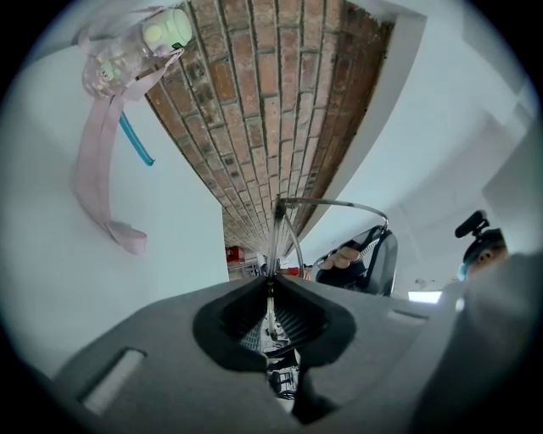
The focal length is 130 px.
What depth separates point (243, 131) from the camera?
38.7 centimetres

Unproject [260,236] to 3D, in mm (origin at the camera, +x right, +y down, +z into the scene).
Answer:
(-151, 283, 1625)

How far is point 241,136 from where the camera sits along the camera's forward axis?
0.403 meters

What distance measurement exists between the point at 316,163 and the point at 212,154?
518mm

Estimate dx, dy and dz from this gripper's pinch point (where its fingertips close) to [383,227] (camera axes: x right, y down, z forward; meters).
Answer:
(0.131, -0.037, 0.021)

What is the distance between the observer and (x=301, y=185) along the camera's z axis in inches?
32.05

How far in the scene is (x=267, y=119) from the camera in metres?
0.371

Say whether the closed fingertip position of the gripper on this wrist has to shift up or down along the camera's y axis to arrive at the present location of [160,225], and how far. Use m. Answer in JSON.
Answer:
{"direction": "up", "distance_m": 0.027}

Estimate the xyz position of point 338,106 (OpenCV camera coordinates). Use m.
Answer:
(0.251, -0.407, 0.361)

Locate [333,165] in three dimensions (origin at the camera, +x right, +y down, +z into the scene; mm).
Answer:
(368, -297, 700)

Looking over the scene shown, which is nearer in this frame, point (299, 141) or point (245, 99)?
point (245, 99)

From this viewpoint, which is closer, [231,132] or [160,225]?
[160,225]

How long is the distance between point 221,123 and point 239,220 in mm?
784

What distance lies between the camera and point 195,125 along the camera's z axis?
31.3cm

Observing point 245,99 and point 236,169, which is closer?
point 245,99

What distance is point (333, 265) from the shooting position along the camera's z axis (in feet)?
0.550

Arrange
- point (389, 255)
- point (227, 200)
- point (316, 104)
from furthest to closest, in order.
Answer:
point (227, 200) > point (316, 104) > point (389, 255)

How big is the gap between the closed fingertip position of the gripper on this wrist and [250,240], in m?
1.603

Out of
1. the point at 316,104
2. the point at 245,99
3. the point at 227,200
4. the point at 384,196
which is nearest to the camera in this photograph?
the point at 245,99

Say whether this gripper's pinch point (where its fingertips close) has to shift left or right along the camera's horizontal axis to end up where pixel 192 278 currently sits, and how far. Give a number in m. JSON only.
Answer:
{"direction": "left", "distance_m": 0.248}

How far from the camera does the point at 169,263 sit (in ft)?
0.838

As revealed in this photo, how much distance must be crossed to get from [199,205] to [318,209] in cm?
99.6

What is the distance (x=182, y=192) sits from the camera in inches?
14.64

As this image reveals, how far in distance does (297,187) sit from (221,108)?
0.632 metres

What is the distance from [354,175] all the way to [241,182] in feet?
1.869

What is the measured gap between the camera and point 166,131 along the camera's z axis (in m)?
0.293

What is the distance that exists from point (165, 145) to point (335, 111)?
0.598 metres
